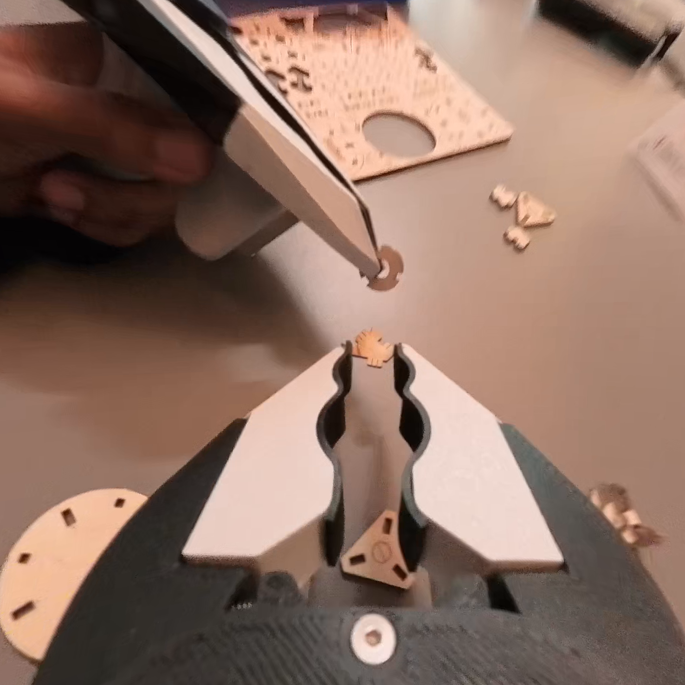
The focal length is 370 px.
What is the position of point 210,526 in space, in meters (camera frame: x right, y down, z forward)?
(-0.024, 0.034, 0.068)

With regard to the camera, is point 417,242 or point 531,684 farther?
point 417,242

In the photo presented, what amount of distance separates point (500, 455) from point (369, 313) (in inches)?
5.14

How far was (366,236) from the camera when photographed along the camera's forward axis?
0.142 metres

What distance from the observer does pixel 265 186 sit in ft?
0.426

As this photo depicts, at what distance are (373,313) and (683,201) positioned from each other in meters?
0.271

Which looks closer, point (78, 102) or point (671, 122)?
point (78, 102)

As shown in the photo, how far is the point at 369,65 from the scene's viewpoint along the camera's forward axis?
0.317 metres

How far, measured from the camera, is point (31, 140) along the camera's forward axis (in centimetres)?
14.1

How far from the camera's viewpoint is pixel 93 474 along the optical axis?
0.148 meters

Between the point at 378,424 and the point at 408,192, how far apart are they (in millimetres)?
161

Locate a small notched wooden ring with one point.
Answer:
(384, 268)

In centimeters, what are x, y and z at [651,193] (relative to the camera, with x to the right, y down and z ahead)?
(24.4, -11.6, 28.6)

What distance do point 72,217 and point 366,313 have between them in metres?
0.131

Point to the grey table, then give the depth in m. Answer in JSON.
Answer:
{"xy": [556, 369], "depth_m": 0.195}

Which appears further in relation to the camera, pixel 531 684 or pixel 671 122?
pixel 671 122

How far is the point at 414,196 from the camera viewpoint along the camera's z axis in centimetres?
25.1

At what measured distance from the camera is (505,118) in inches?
12.21

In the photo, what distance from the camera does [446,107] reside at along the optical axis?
11.83 inches
